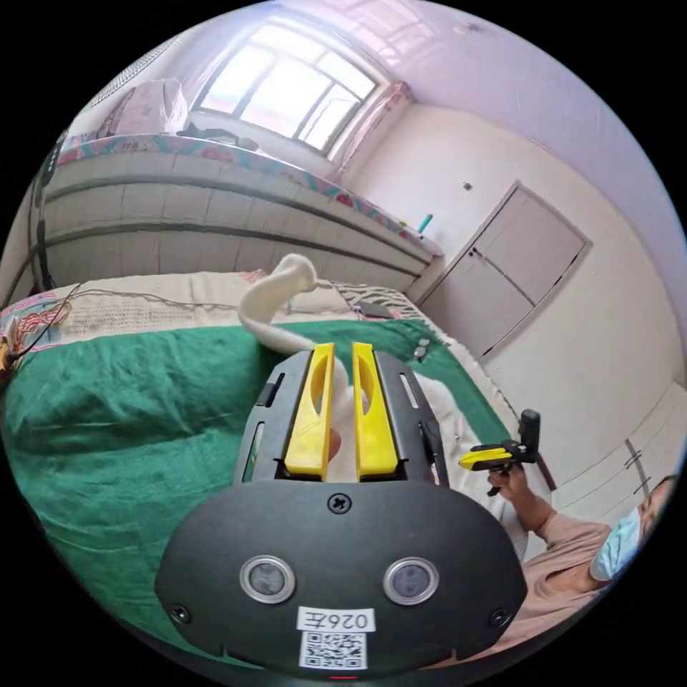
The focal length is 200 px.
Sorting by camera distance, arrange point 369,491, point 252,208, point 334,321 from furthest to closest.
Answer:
1. point 252,208
2. point 334,321
3. point 369,491

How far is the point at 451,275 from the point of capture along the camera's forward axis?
221.8 centimetres

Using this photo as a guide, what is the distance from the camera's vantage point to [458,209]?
1930mm

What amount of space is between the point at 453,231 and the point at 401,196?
949 millimetres

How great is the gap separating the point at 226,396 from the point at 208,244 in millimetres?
1055

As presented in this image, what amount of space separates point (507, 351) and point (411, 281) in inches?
58.88

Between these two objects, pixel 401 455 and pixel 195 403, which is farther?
pixel 195 403

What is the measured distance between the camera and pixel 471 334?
2169 millimetres

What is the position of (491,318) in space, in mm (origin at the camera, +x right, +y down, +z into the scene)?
(1683, -362, 1977)

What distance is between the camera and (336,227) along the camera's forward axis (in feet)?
4.209

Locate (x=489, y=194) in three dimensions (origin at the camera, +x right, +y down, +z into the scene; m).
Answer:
(1.733, -1.882, 1.614)

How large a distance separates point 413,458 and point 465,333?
260.2 cm

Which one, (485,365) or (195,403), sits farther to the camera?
(485,365)

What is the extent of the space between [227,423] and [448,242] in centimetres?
278.7

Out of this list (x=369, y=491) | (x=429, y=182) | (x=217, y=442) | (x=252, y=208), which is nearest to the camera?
(x=369, y=491)

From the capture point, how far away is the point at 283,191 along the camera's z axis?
0.885 meters

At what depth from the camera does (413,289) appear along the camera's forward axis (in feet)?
8.490

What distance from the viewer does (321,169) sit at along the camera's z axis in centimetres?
226.9

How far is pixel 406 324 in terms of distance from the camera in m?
0.877

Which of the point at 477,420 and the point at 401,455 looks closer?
the point at 401,455

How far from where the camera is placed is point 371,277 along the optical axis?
1.998m

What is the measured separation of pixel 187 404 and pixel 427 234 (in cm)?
291.4

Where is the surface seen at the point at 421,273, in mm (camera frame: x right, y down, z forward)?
(1000, -1015, 2468)
